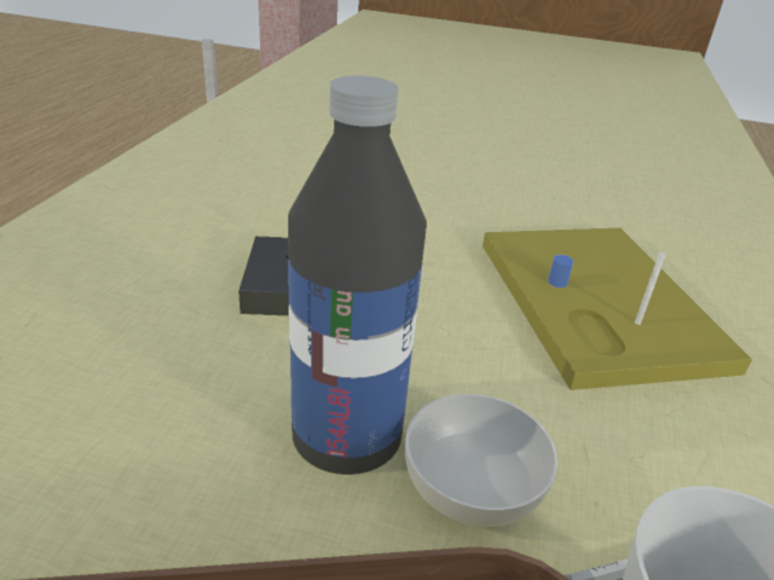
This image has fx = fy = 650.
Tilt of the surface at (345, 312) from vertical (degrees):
0 degrees
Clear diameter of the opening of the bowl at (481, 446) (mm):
81 millimetres
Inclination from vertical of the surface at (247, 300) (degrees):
0 degrees
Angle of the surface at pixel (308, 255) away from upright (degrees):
0 degrees
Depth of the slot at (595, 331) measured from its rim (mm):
5 millimetres
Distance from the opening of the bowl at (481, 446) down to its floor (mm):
24 millimetres
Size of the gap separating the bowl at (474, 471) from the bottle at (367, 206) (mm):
7 millimetres
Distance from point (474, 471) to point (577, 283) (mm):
225 millimetres
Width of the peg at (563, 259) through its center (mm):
16 millimetres
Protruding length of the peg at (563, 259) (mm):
22 millimetres
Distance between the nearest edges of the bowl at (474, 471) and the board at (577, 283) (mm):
74 millimetres
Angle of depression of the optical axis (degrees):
34 degrees
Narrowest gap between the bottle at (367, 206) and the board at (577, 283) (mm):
126 millimetres
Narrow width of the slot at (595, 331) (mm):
31 millimetres
